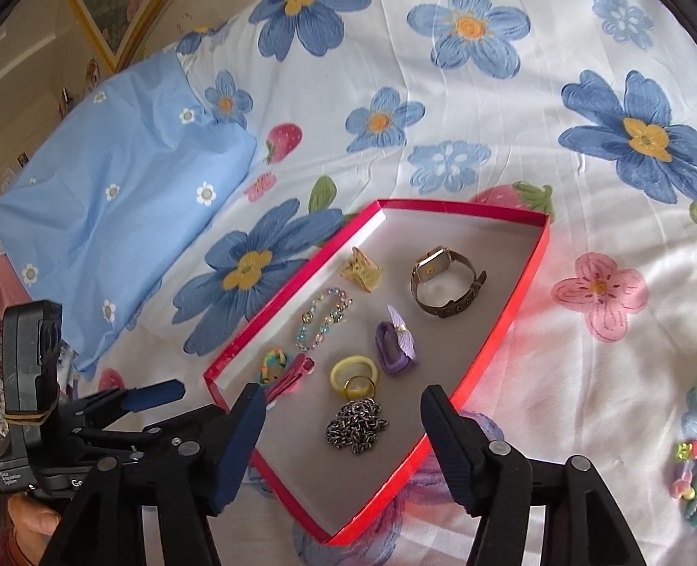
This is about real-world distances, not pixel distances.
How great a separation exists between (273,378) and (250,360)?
0.048 meters

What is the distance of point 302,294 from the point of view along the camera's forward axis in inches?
12.69

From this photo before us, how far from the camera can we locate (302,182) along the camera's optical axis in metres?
0.502

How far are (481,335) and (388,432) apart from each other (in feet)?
0.303

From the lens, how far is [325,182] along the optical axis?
46.3 centimetres

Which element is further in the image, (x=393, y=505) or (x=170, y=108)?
(x=170, y=108)

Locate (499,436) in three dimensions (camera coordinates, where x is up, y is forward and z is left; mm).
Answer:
(-86, 141, -88)

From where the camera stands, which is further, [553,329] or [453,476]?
[553,329]

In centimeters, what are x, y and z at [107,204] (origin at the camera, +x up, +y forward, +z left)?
(21.7, 56.5, 60.7)

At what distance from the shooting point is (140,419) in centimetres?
27.7

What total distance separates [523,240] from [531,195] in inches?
2.80

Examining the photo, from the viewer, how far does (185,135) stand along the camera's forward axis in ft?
2.114

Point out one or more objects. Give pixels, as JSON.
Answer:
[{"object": "chain", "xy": [358, 425]}]

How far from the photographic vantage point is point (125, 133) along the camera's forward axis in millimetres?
571

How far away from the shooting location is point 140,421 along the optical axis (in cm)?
27.4

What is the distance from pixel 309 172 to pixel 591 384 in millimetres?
502

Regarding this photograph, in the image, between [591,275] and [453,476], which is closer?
[453,476]

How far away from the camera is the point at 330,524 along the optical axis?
5.47 inches
